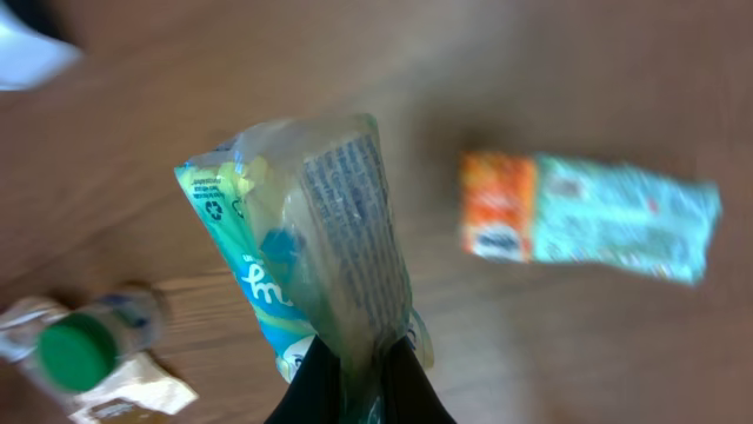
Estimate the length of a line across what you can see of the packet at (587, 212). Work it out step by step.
Physical size ≈ 7.2 cm
Edge pixels: (582, 262), (594, 163)
Size in the image = √((594 - 582)² + (262 - 163)²) = 100 px
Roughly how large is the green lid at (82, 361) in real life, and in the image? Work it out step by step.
Physical size ≈ 6.1 cm
Edge pixels: (57, 322), (97, 383)
Size in the image = √((97 - 57)² + (383 - 322)²) = 73 px
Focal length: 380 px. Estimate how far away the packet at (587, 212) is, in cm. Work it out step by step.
Distance = focal length × physical size / size in the image = 380 × 7.2 / 100 = 27.4 cm
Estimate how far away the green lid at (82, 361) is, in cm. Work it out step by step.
Distance = focal length × physical size / size in the image = 380 × 6.1 / 73 = 31.8 cm
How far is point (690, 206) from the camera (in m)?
0.25
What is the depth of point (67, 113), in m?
0.35
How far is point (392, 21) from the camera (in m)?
0.28
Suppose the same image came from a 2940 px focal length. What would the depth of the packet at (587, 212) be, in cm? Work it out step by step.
Distance = focal length × physical size / size in the image = 2940 × 7.2 / 100 = 211.7 cm
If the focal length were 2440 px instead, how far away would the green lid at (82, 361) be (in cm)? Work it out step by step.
Distance = focal length × physical size / size in the image = 2440 × 6.1 / 73 = 203.9 cm
